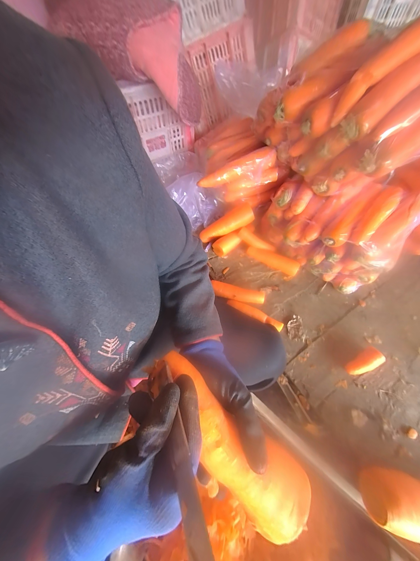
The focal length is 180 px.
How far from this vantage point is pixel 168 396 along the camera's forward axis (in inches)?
6.82

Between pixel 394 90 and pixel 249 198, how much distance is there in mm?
343

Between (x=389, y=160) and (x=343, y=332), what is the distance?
0.39 m

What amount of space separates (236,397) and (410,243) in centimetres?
71.5

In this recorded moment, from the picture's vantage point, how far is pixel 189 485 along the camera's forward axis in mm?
137

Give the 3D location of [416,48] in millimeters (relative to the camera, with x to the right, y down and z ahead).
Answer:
(384, -433, 333)

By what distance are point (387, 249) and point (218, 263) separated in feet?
1.37

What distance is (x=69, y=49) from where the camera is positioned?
0.369ft

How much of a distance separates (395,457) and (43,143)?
676 mm

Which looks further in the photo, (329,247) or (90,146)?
(329,247)

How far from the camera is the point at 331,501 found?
1.452ft

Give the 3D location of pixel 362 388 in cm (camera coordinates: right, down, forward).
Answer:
(34.9, 24.8, 41.0)

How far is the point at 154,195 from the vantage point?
19.9 centimetres

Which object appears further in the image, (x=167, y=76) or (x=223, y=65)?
(x=223, y=65)

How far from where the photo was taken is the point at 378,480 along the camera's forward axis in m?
0.30

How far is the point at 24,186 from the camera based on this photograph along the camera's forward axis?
105 millimetres

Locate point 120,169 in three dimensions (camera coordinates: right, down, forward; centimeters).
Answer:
(-7.2, -8.9, 14.3)

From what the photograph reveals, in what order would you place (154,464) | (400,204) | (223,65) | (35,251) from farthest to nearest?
(223,65) > (400,204) > (154,464) > (35,251)

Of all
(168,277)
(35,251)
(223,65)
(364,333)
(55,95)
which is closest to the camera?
(55,95)

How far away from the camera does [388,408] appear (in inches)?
15.44

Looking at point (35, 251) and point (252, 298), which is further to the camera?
point (252, 298)

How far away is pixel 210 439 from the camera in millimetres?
191

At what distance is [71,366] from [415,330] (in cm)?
72.8
